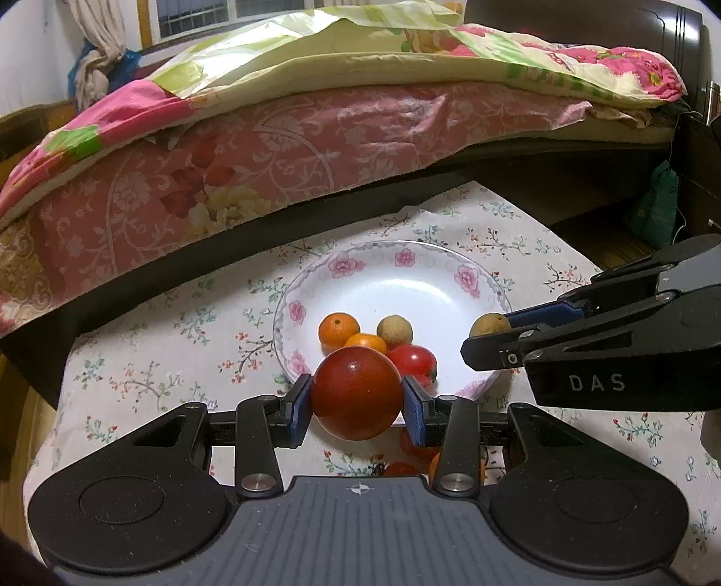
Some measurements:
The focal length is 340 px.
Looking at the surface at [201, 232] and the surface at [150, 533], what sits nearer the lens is the surface at [150, 533].
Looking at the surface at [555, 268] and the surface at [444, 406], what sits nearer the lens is the surface at [444, 406].
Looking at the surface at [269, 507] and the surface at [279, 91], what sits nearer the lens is the surface at [269, 507].
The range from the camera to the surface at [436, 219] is 37.3 cm.
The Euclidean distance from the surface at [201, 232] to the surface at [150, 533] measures 31.6 cm.
